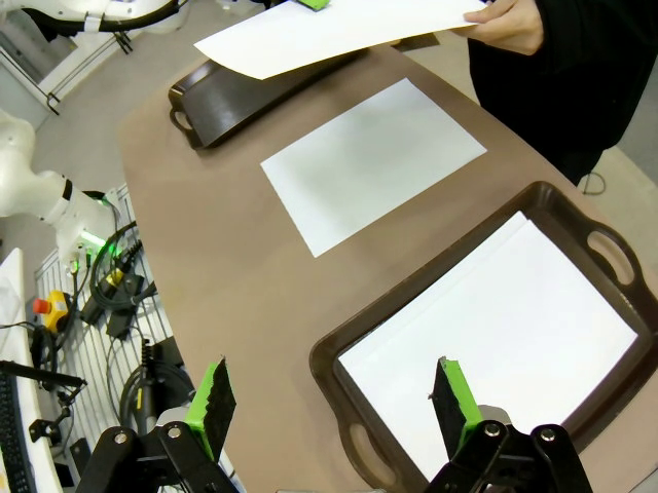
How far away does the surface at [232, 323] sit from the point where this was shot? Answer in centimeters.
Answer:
50.4 centimeters or so.
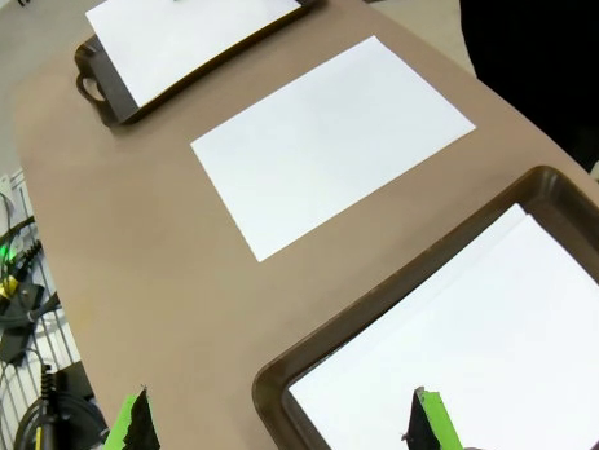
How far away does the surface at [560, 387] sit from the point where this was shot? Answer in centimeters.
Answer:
35.0 centimeters or so.
